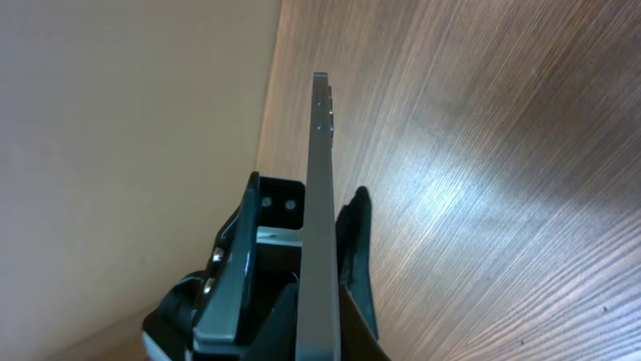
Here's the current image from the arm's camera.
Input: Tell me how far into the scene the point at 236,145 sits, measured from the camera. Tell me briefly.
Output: I'd say 65 cm.
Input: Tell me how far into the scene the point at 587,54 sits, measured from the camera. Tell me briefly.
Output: I'd say 27 cm.
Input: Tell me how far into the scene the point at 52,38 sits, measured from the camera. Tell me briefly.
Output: I'd say 36 cm.
